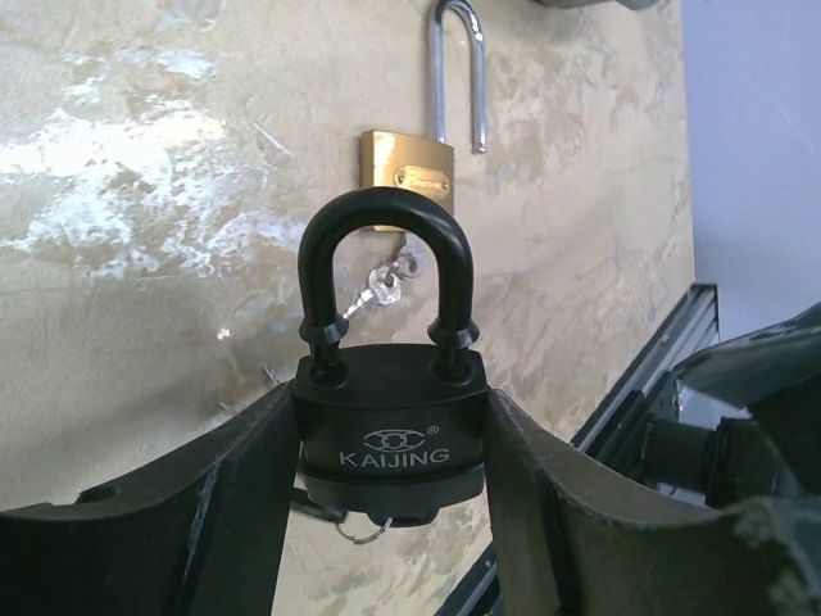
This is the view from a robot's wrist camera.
(1) Is the black padlock at (x=389, y=413) too wide for the robot's fingers, which open to 11 cm? Answer yes or no.
Solution: No
(2) which direction in depth does the black padlock at (x=389, y=413) travel to get to the brass padlock at (x=414, y=163): farther from the camera or closer to it?
Solution: Farther
(3) Which direction on screen, down or up, brings the curved black steel shackle to the black padlock at (x=389, y=413)?
Solution: Down
(4) Taking the brass padlock at (x=414, y=163) as the reference, is the curved black steel shackle closer or farther from the camera's point of view?
Solution: Closer
(5) Should the brass padlock at (x=414, y=163) go down or up in the frame in order to reach the black padlock at (x=389, y=413)?
Solution: Down
